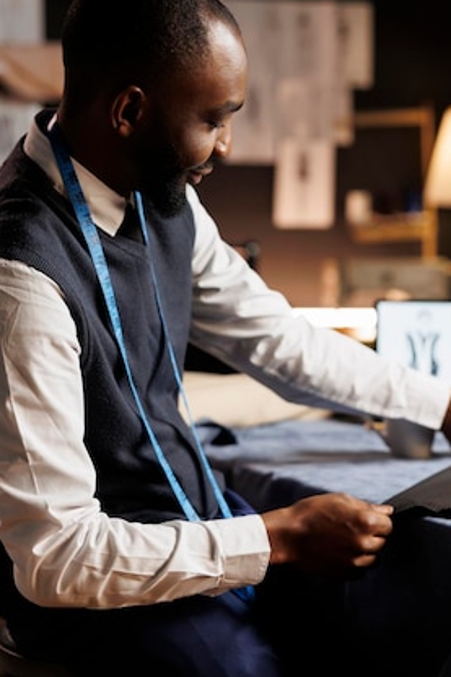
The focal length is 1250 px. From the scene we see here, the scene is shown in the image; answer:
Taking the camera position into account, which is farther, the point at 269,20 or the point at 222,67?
the point at 269,20

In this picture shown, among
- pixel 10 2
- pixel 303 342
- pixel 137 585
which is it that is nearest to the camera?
pixel 137 585

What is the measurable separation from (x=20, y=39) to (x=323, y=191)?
1594mm

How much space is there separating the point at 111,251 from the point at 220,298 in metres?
0.37

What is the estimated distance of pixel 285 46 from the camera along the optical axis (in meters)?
5.86

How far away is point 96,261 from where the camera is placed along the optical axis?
58.1 inches

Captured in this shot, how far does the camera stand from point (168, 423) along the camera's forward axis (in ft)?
5.24

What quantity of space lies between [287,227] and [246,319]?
4.10 meters

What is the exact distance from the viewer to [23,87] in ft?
17.1

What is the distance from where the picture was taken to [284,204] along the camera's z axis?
5.90 m

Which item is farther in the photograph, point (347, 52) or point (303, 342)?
point (347, 52)

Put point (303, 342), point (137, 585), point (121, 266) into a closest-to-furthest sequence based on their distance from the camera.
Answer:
point (137, 585) < point (121, 266) < point (303, 342)

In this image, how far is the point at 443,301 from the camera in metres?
2.01

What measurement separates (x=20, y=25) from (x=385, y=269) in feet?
6.09

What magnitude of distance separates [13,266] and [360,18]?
4.95m

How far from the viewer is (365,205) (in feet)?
19.7

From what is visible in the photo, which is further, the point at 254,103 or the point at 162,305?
the point at 254,103

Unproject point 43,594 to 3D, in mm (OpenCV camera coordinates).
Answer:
(-187, 263, 1300)

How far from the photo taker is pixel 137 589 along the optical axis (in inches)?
52.1

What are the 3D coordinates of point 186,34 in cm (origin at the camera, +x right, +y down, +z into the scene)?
(-4, -35, 143)

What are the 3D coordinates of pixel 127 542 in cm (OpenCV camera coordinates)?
(-10, 21, 132)

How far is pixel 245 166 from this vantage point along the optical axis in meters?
5.85

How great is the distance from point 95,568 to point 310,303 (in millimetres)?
4782
